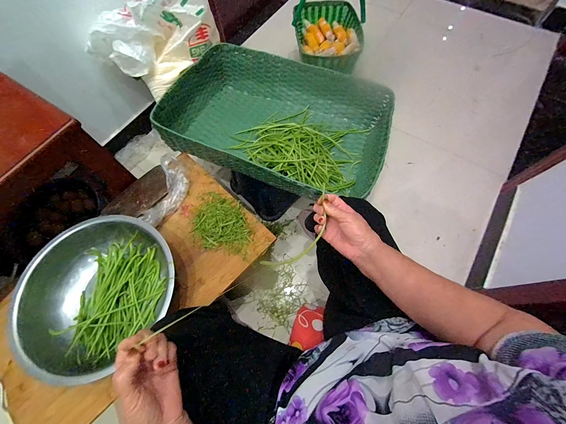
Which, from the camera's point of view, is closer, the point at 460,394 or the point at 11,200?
the point at 460,394

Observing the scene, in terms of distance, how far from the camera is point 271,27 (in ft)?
3.920

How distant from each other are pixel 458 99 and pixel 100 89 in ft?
5.346

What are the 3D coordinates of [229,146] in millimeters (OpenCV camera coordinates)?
(-182, -223, 835)

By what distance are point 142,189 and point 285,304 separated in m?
0.572

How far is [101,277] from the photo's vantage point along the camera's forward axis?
0.613m

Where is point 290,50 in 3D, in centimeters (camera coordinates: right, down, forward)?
(3.5, -81.1, 123.8)

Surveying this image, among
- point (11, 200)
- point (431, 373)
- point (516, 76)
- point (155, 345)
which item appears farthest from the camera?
point (516, 76)

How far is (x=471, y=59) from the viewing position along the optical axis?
1238 mm

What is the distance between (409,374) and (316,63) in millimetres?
1083

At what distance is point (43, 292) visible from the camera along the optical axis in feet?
1.775

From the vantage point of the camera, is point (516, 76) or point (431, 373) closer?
point (431, 373)

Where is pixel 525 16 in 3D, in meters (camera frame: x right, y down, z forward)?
(1.189, -0.958, 1.207)

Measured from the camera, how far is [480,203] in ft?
2.921

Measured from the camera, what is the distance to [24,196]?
764mm

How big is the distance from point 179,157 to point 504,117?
4.461 feet

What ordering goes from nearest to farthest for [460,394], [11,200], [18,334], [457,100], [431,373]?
1. [460,394]
2. [431,373]
3. [18,334]
4. [11,200]
5. [457,100]

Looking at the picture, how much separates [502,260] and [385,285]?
603 millimetres

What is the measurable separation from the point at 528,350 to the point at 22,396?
872 mm

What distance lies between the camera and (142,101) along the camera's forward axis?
1047 millimetres

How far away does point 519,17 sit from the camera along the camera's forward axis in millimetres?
1226

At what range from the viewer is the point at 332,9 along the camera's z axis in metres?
1.116

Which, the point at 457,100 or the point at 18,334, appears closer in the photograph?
the point at 18,334
